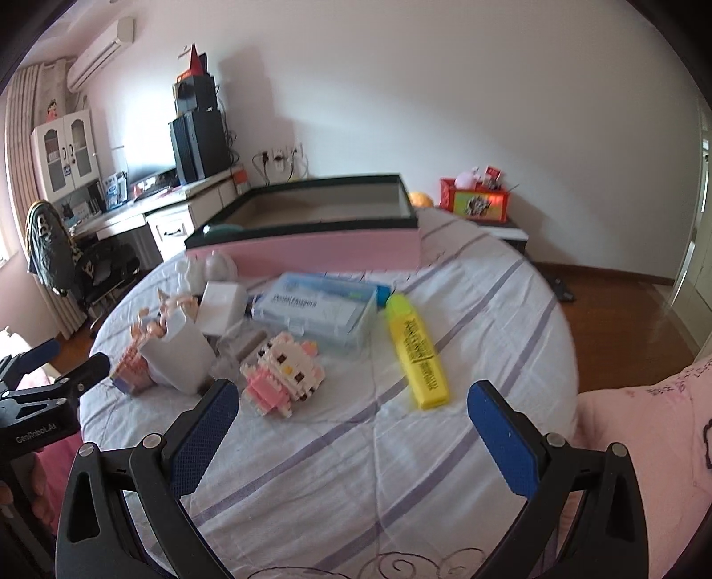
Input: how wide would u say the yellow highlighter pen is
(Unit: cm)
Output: ~2.5 cm
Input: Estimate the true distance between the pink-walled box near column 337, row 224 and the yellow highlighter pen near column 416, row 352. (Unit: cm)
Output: ~15.3 cm
